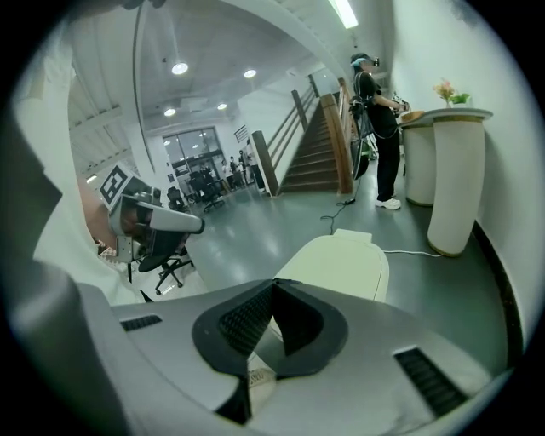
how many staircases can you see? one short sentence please there is one staircase.
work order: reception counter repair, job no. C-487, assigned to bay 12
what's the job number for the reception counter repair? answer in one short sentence the job number is C-487.
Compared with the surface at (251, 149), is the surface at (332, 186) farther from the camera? no
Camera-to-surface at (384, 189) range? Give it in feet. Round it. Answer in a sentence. The surface at (384, 189) is at a depth of 3 ft.
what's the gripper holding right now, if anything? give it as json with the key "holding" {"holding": null}
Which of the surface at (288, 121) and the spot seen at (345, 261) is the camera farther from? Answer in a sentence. Between the surface at (288, 121) and the spot seen at (345, 261), the one lying at greater depth is the surface at (288, 121).
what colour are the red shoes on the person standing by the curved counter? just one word white
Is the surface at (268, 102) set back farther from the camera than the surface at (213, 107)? no
